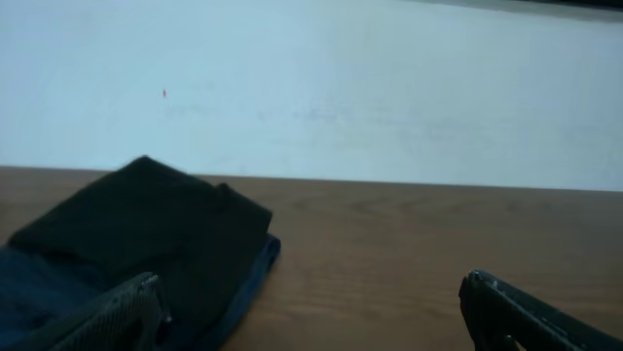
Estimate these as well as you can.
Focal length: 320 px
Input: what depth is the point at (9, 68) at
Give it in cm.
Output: I'd say 52.8 centimetres.
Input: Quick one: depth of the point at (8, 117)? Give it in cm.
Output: Close to 56.3 centimetres.
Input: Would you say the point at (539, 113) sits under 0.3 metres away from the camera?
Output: no
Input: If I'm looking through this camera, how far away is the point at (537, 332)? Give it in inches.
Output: 2.6 inches, roughly.
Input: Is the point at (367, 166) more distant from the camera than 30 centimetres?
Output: yes
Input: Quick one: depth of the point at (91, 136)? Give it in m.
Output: Its depth is about 0.592 metres.
